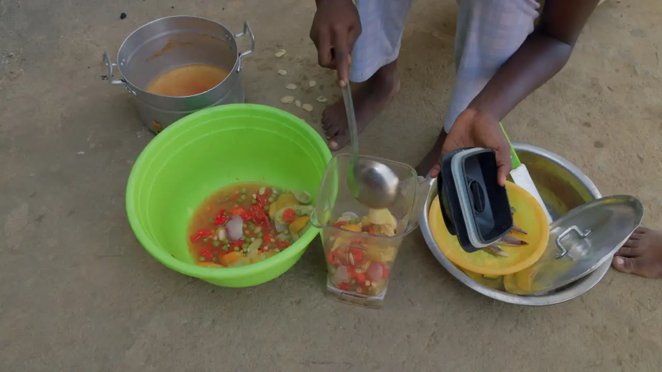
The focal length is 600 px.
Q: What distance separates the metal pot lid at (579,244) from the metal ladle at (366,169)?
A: 0.40 meters.
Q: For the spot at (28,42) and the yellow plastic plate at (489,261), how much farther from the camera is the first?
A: 0.44 meters.
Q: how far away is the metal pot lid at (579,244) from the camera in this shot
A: 1.06 meters.
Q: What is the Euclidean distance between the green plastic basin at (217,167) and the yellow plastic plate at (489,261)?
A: 0.56 meters.
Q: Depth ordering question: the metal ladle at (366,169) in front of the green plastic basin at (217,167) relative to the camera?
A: Yes.
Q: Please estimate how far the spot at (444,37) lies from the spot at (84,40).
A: 0.91 meters.
